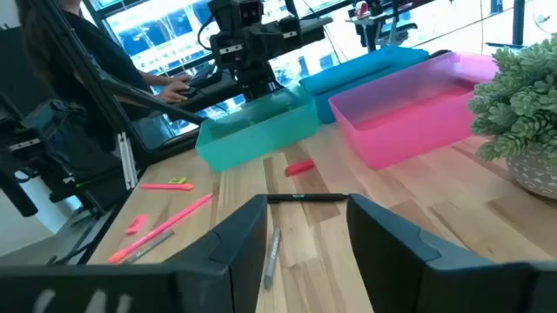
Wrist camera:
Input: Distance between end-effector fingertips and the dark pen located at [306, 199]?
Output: ~29.3 cm.
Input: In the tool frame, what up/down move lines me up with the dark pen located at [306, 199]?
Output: 14.0 cm down.
